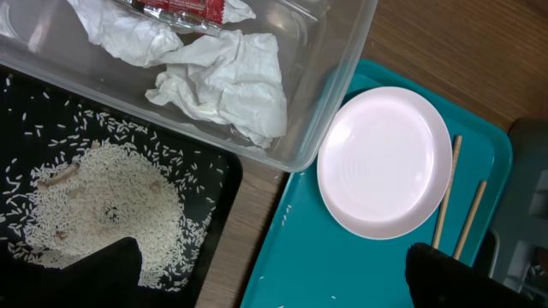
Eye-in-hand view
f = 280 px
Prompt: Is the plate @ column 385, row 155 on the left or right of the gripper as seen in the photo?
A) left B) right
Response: B

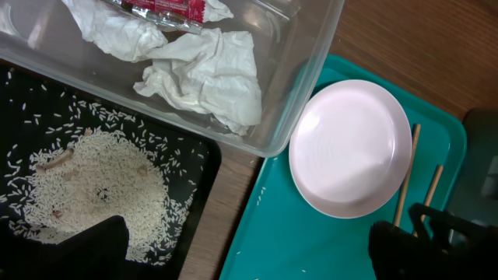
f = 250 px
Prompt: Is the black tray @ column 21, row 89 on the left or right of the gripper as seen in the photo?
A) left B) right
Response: A

